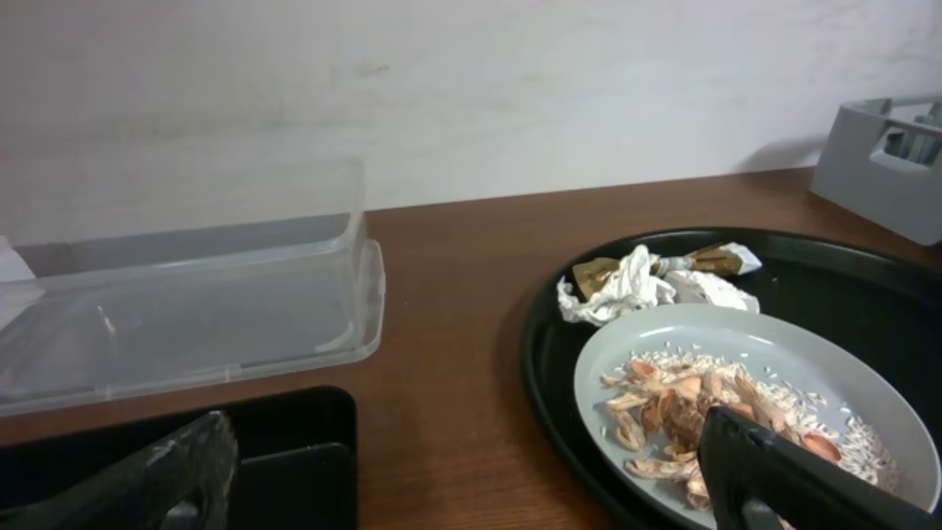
I want a half-size crop that includes the part of the grey-green plate near (x=730, y=331). Which half do I discard, right or left?

left

With a left-right mirroring error, which side of the gripper would the white tissue near (x=636, y=292) show up on in the camera image, right or left?

left

